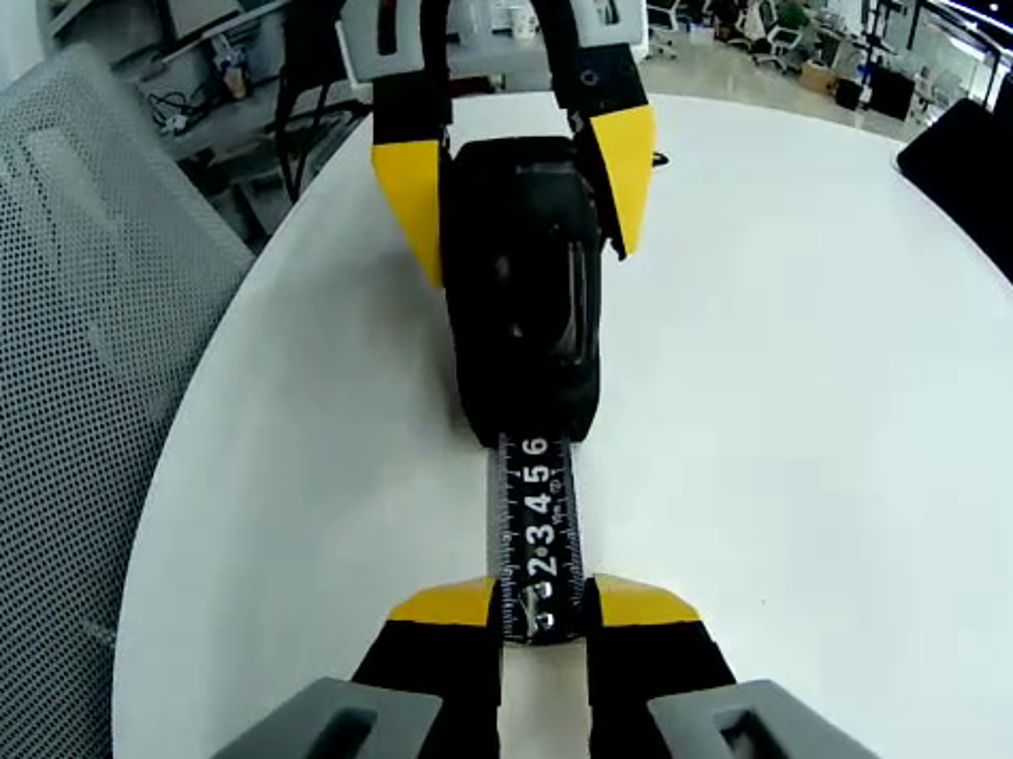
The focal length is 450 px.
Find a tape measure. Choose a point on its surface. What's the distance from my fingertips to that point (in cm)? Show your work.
Where the fingertips would meet: pixel (544, 573), depth ≈ 12.5 cm
Tape measure: pixel (536, 525), depth ≈ 12.0 cm
Forward = object depth − fingertip depth = 12.0 − 12.5 = -0.5 cm
Right of the fingertips ≈ -0.3 cm
Down from the fingertips ≈ -1.8 cm
Distance = √(forward² + right² + down²) = √((-0.5)² + (-0.3)² + (-1.8)²) = 1.9 cm
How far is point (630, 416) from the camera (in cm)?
16.3
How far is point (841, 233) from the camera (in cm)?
24.6
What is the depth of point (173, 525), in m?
0.132
